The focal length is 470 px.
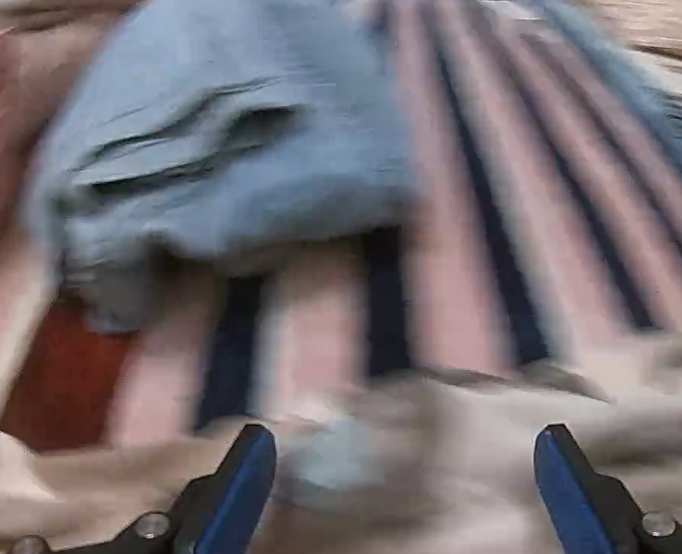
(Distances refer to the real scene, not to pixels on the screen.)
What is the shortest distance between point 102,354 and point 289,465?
0.374 ft

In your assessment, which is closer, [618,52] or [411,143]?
[411,143]

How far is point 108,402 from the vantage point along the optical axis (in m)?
0.19

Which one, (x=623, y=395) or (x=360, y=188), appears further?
(x=360, y=188)

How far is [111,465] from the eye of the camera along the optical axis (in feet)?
0.54

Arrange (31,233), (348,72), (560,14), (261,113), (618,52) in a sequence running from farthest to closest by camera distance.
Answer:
(560,14), (618,52), (31,233), (348,72), (261,113)

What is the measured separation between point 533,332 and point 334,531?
0.445 feet

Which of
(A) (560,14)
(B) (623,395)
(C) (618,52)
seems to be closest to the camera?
(B) (623,395)

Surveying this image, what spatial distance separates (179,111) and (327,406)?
143 millimetres

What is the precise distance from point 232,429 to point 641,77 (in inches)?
24.56

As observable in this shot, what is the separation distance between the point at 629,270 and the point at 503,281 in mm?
89

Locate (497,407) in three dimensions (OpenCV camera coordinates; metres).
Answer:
(0.062, 0.052, 0.175)

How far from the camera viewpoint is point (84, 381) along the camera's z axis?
199 millimetres

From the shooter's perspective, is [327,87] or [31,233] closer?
[327,87]

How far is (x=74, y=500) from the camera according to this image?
15.3 cm

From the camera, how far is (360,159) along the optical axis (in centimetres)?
21.9

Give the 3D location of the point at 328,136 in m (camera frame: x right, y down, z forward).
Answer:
(-0.007, -0.067, 0.216)

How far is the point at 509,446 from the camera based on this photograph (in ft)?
0.53

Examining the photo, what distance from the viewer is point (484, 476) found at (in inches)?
6.18

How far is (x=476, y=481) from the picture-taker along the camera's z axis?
0.16 metres

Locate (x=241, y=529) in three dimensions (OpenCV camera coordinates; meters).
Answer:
(-0.022, 0.051, 0.084)

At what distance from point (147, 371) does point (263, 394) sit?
5.9 centimetres

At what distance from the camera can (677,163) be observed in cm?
34.1
